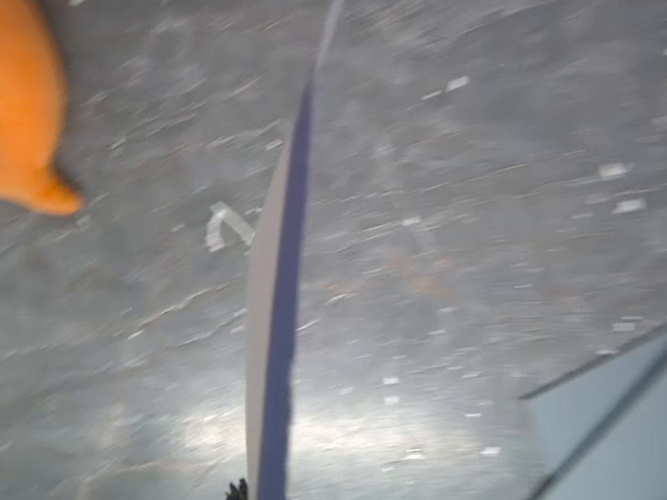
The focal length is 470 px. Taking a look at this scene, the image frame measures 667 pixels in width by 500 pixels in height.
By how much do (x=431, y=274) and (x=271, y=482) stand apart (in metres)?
0.232

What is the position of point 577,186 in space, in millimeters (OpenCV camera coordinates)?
(143, -36, 315)

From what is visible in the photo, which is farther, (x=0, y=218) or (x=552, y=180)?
(x=552, y=180)

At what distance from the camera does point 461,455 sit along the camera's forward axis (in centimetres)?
32.3

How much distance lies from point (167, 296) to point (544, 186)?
23.3cm

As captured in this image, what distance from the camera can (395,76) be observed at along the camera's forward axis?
0.922 feet

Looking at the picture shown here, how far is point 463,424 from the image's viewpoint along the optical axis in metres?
0.320

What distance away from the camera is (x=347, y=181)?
28.3 cm

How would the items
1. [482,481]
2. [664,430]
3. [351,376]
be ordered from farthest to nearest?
[664,430] > [482,481] > [351,376]

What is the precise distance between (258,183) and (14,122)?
130 mm

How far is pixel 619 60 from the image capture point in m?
0.310

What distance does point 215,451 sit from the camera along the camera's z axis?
0.285 meters

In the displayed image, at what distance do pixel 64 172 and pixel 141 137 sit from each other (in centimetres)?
4.7

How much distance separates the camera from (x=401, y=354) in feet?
1.000

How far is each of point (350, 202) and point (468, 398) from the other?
5.53 inches

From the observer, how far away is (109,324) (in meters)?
0.260

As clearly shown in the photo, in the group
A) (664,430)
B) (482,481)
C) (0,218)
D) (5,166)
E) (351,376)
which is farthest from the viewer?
(664,430)

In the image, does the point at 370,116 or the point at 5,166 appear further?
the point at 370,116

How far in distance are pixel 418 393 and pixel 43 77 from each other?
272mm

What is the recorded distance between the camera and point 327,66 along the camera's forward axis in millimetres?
271

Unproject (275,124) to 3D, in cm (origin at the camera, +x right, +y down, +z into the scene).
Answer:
(-3.5, -6.7, 26.8)

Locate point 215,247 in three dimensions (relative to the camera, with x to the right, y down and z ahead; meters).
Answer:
(-0.070, -0.002, 0.269)
